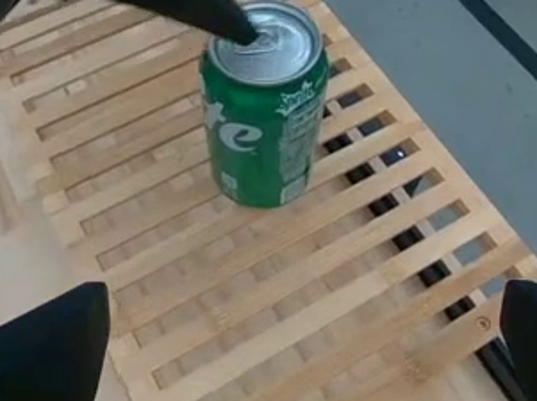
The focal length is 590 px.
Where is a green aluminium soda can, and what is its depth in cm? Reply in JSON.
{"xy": [264, 77], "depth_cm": 26.9}
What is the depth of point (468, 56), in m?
1.696
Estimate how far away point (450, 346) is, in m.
0.338
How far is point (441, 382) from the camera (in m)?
0.488
